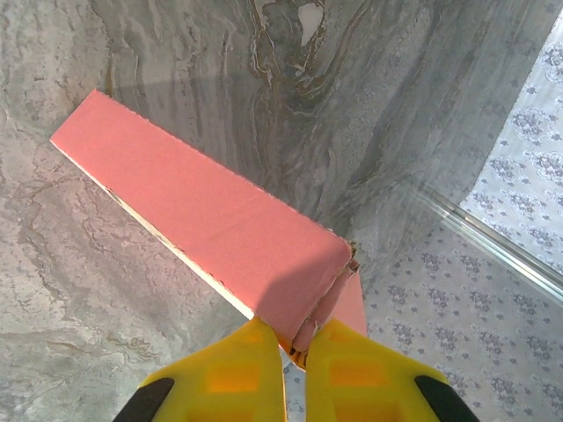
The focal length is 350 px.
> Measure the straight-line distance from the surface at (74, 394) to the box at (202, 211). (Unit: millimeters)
249 mm.
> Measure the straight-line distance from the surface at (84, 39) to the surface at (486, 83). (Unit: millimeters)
452 mm.
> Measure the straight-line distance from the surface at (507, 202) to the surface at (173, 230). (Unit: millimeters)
786 mm.
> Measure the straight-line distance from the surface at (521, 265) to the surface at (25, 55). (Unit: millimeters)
894 mm.
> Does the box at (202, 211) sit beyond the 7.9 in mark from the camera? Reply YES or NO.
NO.
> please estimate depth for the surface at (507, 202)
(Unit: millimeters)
715 mm.
